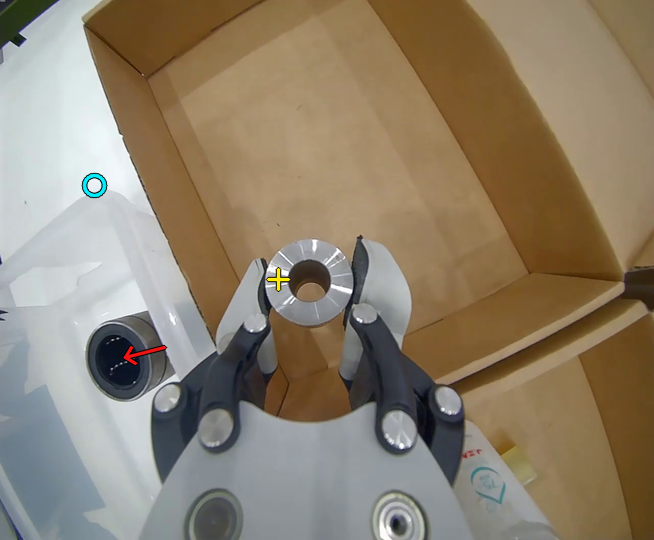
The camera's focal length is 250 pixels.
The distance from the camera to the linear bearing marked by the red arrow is 0.163 m.
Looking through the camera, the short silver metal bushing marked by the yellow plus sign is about 0.108 m away.
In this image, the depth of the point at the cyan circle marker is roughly 0.227 m.
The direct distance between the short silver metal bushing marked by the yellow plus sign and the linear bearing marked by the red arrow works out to 0.139 m.
